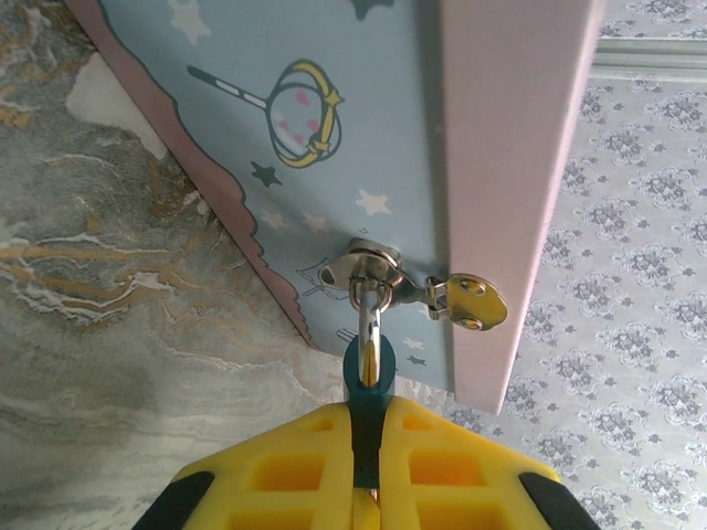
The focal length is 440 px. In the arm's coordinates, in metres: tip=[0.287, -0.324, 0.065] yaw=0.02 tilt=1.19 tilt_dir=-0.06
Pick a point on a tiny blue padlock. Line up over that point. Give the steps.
Tiny blue padlock: pixel (367, 374)
Spot straight below the gripper: (185, 367)
Gap right in the picture ≈ 0.000 m
Gap up in the picture ≈ 0.015 m
Picture right, in the arm's axes = (cos(yaw), sin(yaw)) = (cos(0.02), sin(0.02)) = (1.000, 0.020)
Picture up, in the arm's axes = (-sin(yaw), cos(yaw)) = (-0.020, 1.000)
Move = gap right × picture right + gap up × picture up = 0.000 × (1.000, 0.020) + 0.015 × (-0.020, 1.000) = (0.000, 0.015) m
Goal = tip + move = (0.287, -0.324) + (0.000, 0.015) = (0.287, -0.309) m
Distance to move = √(0.000² + 0.015²) = 0.015 m
Lined up before moving (within 0.02 m)? 0.015 < 0.02, so yes
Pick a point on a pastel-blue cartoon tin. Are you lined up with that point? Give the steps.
Pastel-blue cartoon tin: pixel (331, 133)
Spot straight below the gripper: (185, 367)
Gap right in the picture ≈ 0.001 m
Gap up in the picture ≈ 0.061 m
Picture right, in the arm's axes = (cos(yaw), sin(yaw)) = (cos(0.02), sin(0.02)) = (1.000, 0.020)
Picture up, in the arm's axes = (-sin(yaw), cos(yaw)) = (-0.020, 1.000)
Move = gap right × picture right + gap up × picture up = 0.001 × (1.000, 0.020) + 0.061 × (-0.020, 1.000) = (0.000, 0.061) m
Goal = tip + move = (0.287, -0.324) + (0.000, 0.061) = (0.287, -0.263) m
Distance to move = √(0.000² + 0.061²) = 0.061 m
Lined up (within 0.02 m)? 0.061 ≥ 0.02, so no
